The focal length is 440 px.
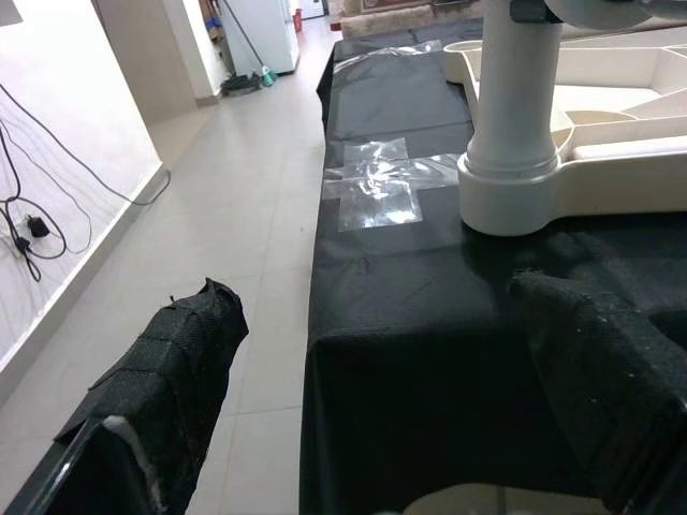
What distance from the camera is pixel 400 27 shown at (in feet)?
3.758

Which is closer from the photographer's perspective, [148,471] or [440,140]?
[148,471]

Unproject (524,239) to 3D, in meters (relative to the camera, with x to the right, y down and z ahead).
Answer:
(0.103, -0.014, 0.258)

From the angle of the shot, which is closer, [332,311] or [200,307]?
[200,307]

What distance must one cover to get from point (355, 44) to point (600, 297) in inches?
33.62

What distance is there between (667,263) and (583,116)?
12.2 centimetres

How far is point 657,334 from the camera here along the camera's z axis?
0.068 metres

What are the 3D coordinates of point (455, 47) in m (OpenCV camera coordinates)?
(0.135, -0.274, 0.549)

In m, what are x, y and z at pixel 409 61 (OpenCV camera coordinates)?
(0.089, -0.298, 0.641)

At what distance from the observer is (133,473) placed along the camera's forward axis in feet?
0.203

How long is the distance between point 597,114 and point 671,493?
0.292 metres

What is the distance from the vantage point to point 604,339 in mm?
71

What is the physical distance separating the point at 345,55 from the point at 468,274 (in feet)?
2.084

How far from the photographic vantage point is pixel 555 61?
0.215 meters

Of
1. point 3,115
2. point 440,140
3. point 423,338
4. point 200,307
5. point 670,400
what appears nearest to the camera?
point 670,400

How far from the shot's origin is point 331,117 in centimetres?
50.4

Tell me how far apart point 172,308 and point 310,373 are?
142mm

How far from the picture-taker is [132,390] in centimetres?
6.3

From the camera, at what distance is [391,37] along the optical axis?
830 millimetres

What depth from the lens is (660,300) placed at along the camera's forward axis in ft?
0.671

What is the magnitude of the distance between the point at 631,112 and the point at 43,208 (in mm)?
1570

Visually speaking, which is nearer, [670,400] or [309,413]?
[670,400]

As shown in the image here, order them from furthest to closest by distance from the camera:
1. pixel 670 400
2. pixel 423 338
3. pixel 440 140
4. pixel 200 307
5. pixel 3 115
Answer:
1. pixel 3 115
2. pixel 440 140
3. pixel 423 338
4. pixel 200 307
5. pixel 670 400
